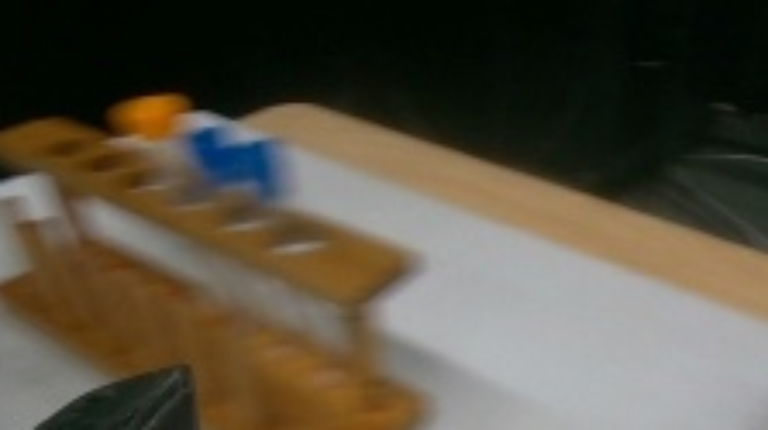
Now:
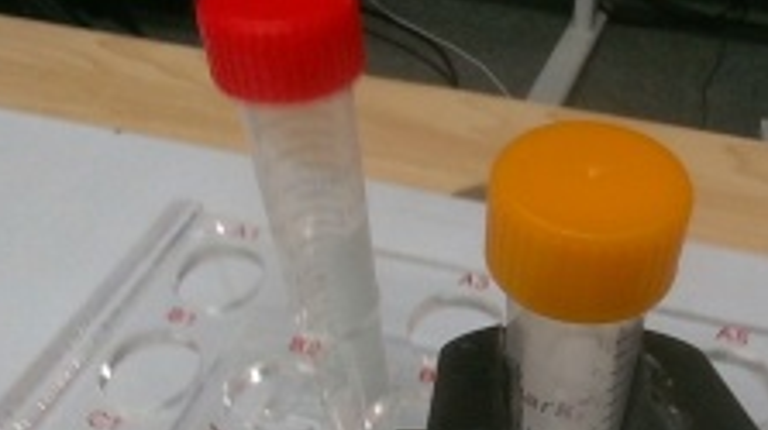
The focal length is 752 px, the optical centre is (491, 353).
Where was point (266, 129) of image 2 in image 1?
out of view
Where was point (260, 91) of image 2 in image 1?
out of view
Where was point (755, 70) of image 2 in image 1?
out of view
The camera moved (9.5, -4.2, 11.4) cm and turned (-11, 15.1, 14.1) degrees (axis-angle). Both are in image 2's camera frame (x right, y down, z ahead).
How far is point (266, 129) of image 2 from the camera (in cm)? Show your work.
Same point in image 1: out of view, so can't triangulate
Depth ≈ 10.5 cm
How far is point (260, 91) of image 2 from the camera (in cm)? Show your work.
Same point in image 1: out of view, so can't triangulate
Depth ≈ 9.8 cm
